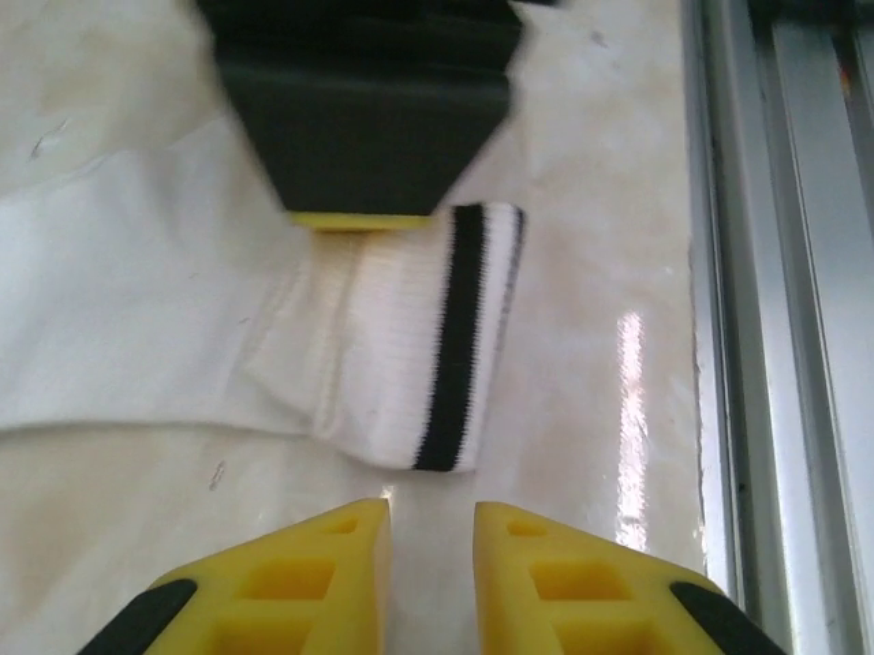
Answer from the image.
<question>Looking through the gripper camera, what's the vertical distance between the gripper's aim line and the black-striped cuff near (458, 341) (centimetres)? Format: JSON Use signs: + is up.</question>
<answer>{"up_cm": 1.1}</answer>
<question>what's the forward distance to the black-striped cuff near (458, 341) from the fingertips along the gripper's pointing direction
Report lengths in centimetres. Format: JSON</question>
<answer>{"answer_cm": 5.1}</answer>
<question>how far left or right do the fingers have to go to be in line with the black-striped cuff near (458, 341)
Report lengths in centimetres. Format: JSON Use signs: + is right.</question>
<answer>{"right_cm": 0.6}</answer>
